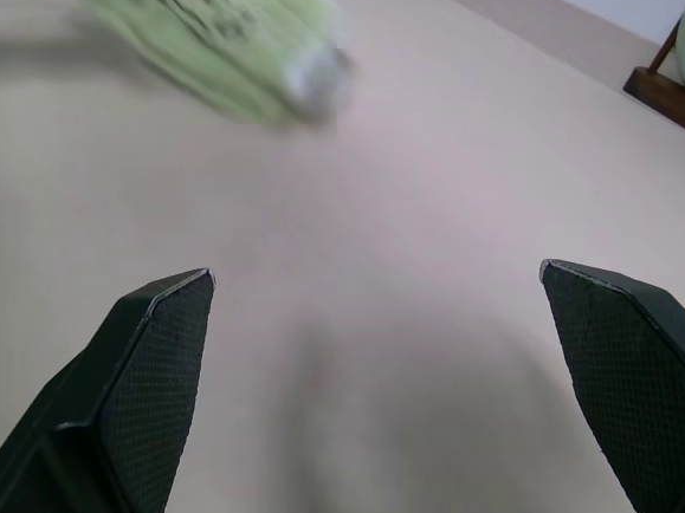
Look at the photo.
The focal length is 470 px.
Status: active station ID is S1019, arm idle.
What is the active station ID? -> The active station ID is S1019.
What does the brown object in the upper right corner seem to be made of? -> Wood
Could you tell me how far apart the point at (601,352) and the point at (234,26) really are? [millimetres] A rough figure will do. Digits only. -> 274
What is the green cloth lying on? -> A pale, flat surface
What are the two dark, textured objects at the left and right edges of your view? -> Your gripper's fingers
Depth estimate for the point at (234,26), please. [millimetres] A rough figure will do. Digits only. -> 278
